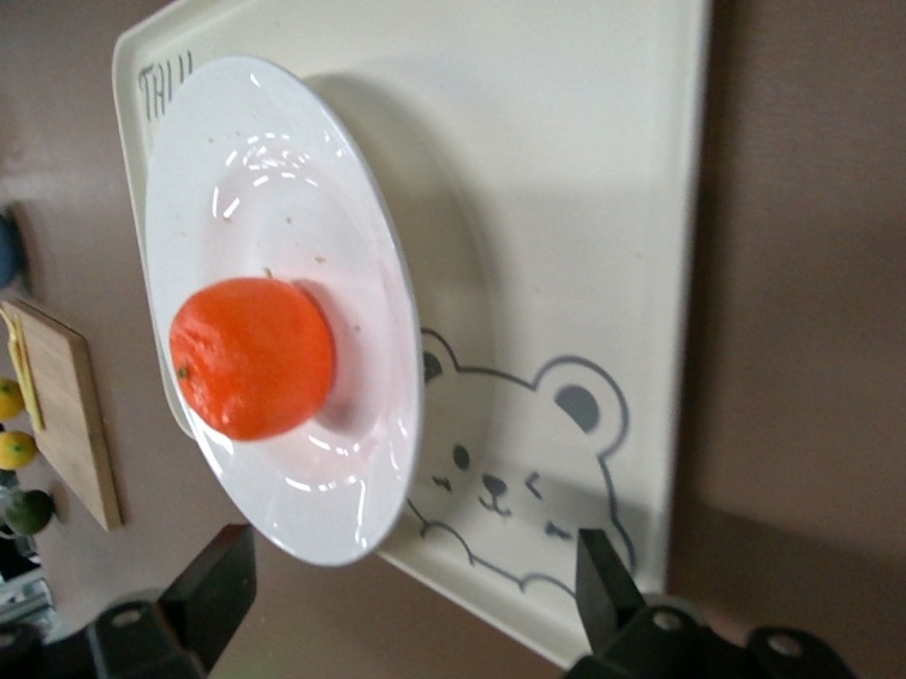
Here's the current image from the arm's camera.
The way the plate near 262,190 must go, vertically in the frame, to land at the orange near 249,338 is down.
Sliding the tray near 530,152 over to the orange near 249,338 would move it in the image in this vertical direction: down.
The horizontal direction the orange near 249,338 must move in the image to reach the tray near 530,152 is right.
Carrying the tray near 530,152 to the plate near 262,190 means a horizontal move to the left in the frame.
